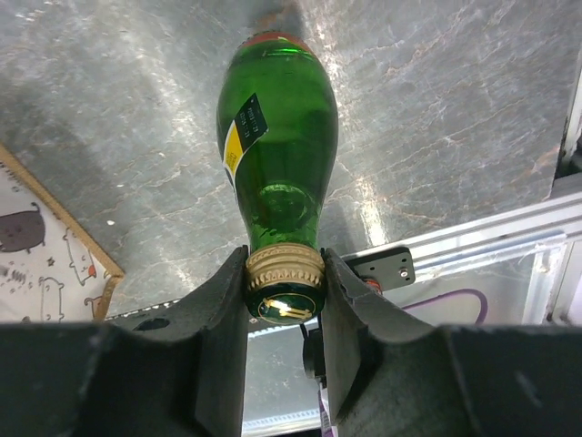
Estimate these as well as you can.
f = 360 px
Where along the depth axis is the spot at pixel (442, 335), counting from the camera, in millimetres? 40 millimetres
How far is the spot at pixel (316, 98) located from the spot at pixel (314, 179), in millimetres? 42 millimetres
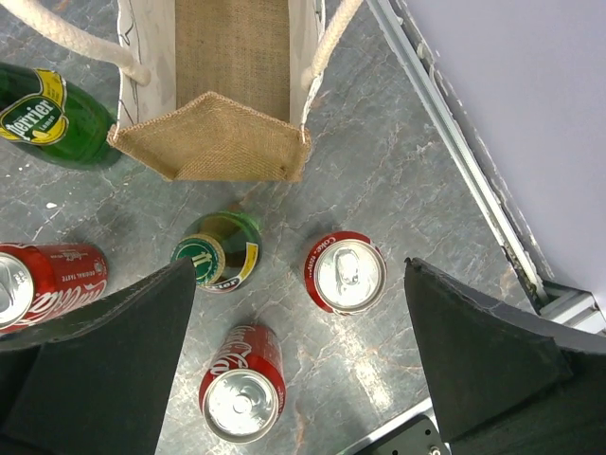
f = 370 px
Where along the depth axis is the spot at pixel (116, 163), counting from the camera, in millimetres? 370 millimetres
How far is the spot at pixel (164, 51) located from the spot at pixel (177, 52), in millimetres? 45 millimetres
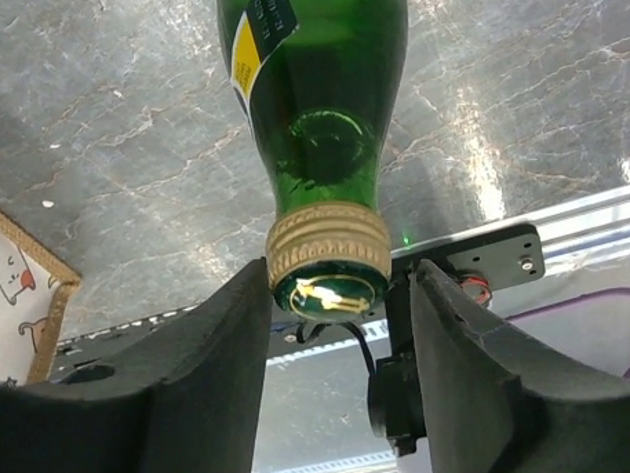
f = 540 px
Where along the depth axis is the spot at pixel (66, 71), counting from the camera, in millimetres? 285 millimetres
How far is the spot at pixel (160, 83) located from the spot at pixel (448, 319), in millimetres? 240 millimetres
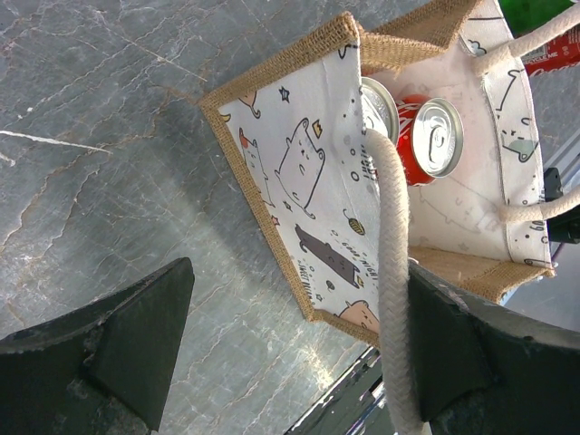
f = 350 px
Where along the depth axis is the spot at pixel (416, 166), counting from the camera, in millimetres? 232 millimetres
How far is the spot at pixel (554, 212) located from the spot at pixel (361, 335), in millimetres? 164 millimetres
